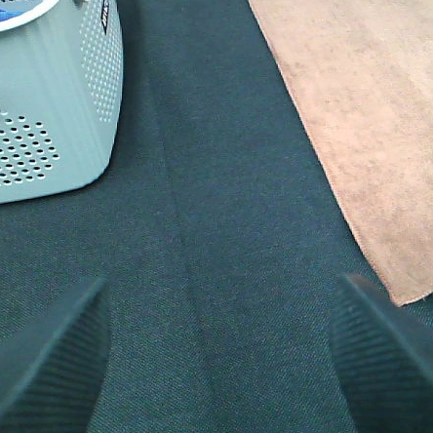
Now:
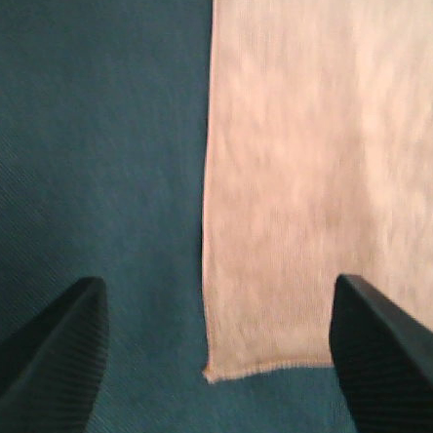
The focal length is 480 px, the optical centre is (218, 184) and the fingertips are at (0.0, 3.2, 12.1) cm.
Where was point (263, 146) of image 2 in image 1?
[367, 159]
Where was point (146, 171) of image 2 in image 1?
[293, 202]
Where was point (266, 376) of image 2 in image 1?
out of view
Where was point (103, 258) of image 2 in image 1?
[288, 258]
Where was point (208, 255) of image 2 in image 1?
[359, 236]
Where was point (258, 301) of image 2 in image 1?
[415, 253]
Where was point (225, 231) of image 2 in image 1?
[365, 217]
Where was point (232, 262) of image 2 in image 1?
[379, 235]
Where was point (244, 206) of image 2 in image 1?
[371, 198]
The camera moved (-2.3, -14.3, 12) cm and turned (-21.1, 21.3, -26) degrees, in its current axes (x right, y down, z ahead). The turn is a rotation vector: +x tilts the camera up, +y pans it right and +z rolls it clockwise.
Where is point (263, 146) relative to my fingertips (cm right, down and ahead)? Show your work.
Same point in image 1: (367, 159)
Lens distortion: small
With the camera's turn undone = (367, 159) rotated by (21.1, -21.3, 26) degrees = (229, 11)
Shift in y = 11 - 146 = -135 px
Pixels from centre = 11 - 184 = -173 px
Depth = (focal length × move down - pixels from centre × move ahead) / shift = (480 × (-14.3) - (-173) × 12) / (-135) = (-6864 - (-2076)) / (-135) = -4788 / (-135) = 35.5 cm
Right of the camera = (x - centre x) × depth / focal length = (263 - 218) × 35.5 / 480 = 3.3 cm
Down from the camera = (y - centre y) × depth / focal length = (146 - 184) × 35.5 / 480 = -2.8 cm
From the fingertips = (right, down, depth) - fingertips = (3.3, -2.8, 35.5) - (0.0, 3.2, 12.1) = (3.3, -6.0, 23.4) cm
Would the fingertips close on that exact spot? no
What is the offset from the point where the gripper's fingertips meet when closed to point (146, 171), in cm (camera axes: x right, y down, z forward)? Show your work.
Same point in image 1: (293, 202)
Lens distortion: small
With the camera's turn undone = (293, 202) rotated by (21.1, -21.3, 26) degrees = (142, 14)
Shift in y = 14 - 171 = -157 px
Pixels from centre = 14 - 184 = -170 px
Depth = (focal length × move down - pixels from centre × move ahead) / shift = (480 × (-14.3) - (-170) × 12) / (-157) = (-6864 - (-2040)) / (-157) = -4824 / (-157) = 30.7 cm
Right of the camera = (x - centre x) × depth / focal length = (146 - 218) × 30.7 / 480 = -4.6 cm
Down from the camera = (y - centre y) × depth / focal length = (171 - 184) × 30.7 / 480 = -0.8 cm
From the fingertips = (right, down, depth) - fingertips = (-4.6, -0.8, 30.7) - (0.0, 3.2, 12.1) = (-4.6, -4.0, 18.6) cm
Would the fingertips close on that exact spot? no
